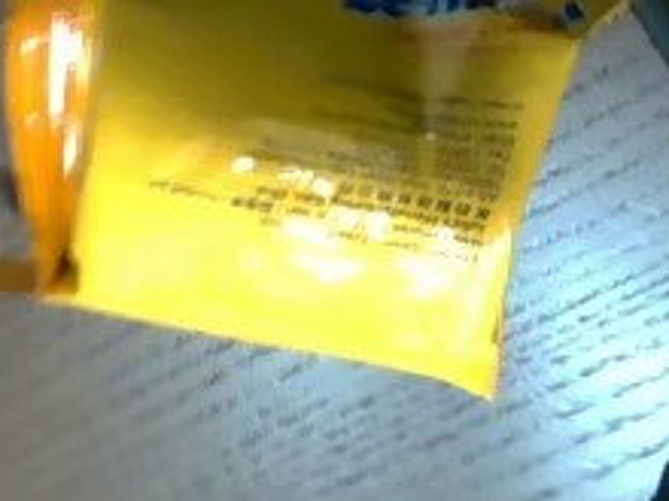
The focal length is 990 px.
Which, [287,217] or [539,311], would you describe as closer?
[287,217]

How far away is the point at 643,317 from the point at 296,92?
7.4 centimetres

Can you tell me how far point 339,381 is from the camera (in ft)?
0.537

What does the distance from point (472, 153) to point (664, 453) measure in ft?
0.260

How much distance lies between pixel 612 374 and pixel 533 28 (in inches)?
2.66

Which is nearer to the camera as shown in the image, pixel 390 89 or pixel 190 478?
pixel 390 89

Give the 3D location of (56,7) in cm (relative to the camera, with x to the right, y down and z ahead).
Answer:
(-3.3, -2.9, 11.2)

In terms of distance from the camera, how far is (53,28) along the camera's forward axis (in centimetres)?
11.3

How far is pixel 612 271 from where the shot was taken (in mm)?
157

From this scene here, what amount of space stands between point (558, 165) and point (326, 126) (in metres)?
0.047

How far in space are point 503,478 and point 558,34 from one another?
83 mm

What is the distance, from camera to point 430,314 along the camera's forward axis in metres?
0.125

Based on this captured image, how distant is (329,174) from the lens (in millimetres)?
117

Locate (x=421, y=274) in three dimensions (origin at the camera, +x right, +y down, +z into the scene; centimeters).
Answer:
(1.0, 0.3, 12.2)

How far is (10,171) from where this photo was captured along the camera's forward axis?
14.5cm

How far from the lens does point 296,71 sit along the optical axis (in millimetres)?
114

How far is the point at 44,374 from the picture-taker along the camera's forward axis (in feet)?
0.529

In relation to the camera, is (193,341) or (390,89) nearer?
(390,89)

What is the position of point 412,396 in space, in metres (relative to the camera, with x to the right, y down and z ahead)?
(0.012, 0.023, 0.166)

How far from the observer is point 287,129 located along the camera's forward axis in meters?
0.115
